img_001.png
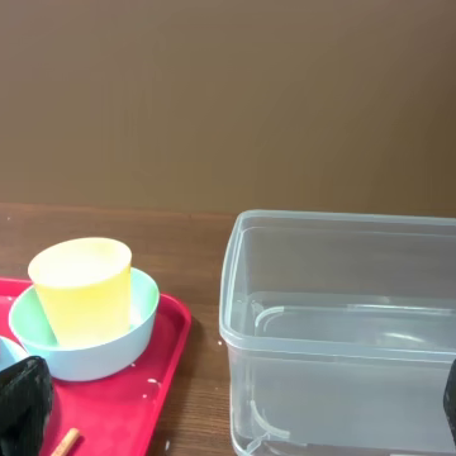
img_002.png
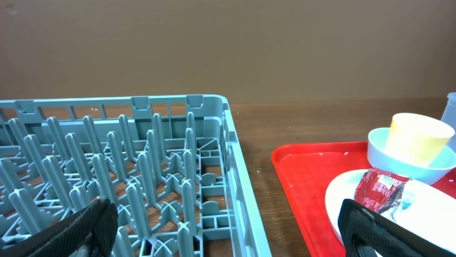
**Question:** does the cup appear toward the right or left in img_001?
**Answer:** left

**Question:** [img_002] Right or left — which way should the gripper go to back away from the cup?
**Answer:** left

